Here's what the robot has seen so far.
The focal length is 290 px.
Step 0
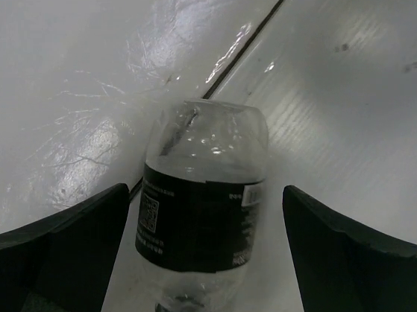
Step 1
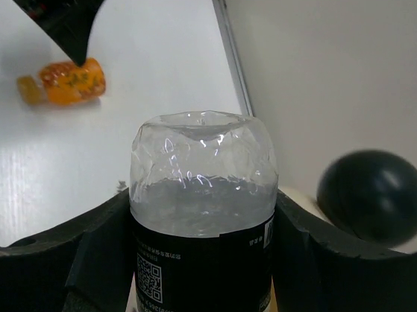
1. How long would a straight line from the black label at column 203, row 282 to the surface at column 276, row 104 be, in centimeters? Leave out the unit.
62.7
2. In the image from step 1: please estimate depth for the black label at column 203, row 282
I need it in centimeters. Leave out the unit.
10.1
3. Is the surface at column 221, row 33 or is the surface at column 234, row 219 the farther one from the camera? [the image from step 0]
surface at column 221, row 33
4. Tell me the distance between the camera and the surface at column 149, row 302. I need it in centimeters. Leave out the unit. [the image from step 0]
19.2
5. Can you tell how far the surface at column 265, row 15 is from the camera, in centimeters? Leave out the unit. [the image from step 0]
17.6
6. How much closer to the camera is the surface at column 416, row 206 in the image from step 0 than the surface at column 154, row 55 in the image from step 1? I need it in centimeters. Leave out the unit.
44.6
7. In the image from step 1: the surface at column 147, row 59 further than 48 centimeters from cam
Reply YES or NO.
YES.
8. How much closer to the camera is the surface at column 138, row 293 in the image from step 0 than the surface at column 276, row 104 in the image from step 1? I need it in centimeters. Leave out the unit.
49.2
